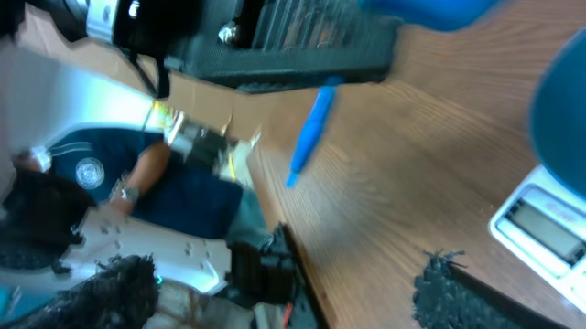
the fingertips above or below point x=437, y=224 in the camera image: below
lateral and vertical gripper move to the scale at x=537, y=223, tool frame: right 22.5 centimeters, down 9.0 centimeters
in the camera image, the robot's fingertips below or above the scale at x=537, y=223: below
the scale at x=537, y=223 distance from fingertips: 28.6 centimeters
